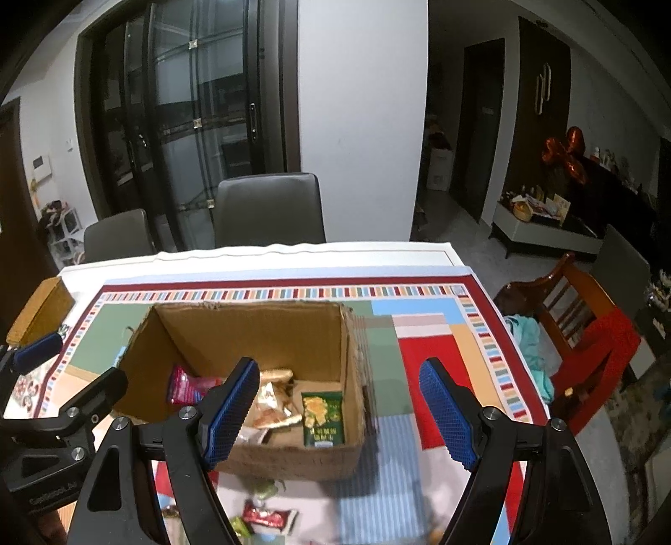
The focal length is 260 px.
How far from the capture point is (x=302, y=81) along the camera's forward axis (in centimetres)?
87.8

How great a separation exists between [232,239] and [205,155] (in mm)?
784

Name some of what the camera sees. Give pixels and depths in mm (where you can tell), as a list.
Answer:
- green packet [323, 415]: 285 mm
- red cushion [596, 340]
- box [260, 331]: 275 mm

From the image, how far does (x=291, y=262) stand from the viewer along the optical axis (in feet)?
1.873

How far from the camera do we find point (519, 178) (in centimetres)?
178.8

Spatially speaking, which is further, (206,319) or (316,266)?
(316,266)

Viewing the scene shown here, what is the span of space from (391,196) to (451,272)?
0.845 metres

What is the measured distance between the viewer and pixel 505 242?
1982mm

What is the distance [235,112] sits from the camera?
1.042m

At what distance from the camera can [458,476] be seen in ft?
0.756

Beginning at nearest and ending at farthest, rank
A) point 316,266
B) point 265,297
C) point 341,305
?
point 341,305 → point 265,297 → point 316,266

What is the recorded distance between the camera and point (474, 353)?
0.376 m

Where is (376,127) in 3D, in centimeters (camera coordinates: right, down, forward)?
(17.5, -75.0, 103.1)

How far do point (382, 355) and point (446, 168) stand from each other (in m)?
3.342

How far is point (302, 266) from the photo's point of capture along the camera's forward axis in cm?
55.8

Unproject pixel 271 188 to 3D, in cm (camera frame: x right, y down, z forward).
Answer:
(-22.4, -32.9, 78.8)

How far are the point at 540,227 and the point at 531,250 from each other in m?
0.295

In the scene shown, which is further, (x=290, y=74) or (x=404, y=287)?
(x=290, y=74)
